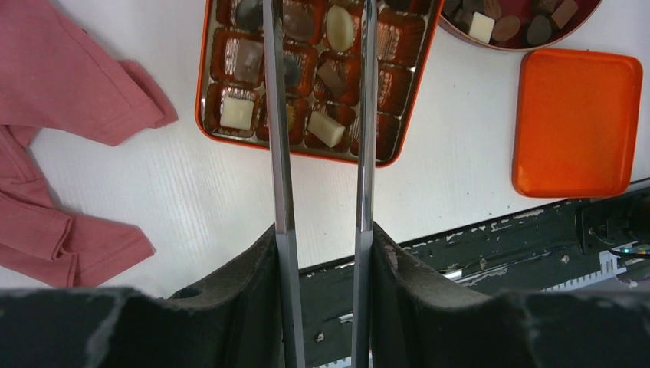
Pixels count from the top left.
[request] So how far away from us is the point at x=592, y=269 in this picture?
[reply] Close to 46.8 centimeters.
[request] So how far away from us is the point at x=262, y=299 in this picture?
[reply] Close to 8.3 centimeters.
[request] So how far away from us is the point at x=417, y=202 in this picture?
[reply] Close to 40.0 centimeters.
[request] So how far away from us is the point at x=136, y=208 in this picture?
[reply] Close to 33.1 centimeters.
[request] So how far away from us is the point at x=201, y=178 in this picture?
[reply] Close to 34.2 centimeters.
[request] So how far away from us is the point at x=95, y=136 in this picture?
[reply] Close to 30.1 centimeters.
